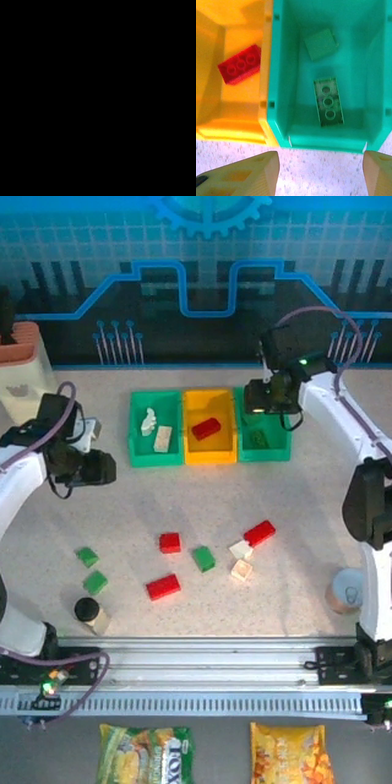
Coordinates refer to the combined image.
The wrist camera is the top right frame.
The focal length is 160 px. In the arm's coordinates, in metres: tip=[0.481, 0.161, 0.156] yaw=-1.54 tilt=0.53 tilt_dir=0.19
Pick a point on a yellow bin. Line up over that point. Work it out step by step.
Yellow bin: at (211, 123)
Spot straight below the gripper: (328, 133)
Gap right in the picture: about -0.160 m
Gap up in the picture: about 0.012 m
Picture right, in the arm's axes = (cos(yaw), sin(yaw)) = (cos(-1.54), sin(-1.54)) = (0.031, -1.000)
Picture up, in the arm's axes = (-sin(yaw), cos(yaw)) = (1.000, 0.031)
Move = gap right * picture right + gap up * picture up = -0.160 * (0.031, -1.000) + 0.012 * (1.000, 0.031) = (0.007, 0.160) m
Target = tip + move = (0.481, 0.161) + (0.007, 0.160) = (0.488, 0.321) m
Length of the move = sqrt(0.007^2 + 0.160^2) = 0.160 m
Already lined up (within 0.02 m)? 0.160 >= 0.02, so no
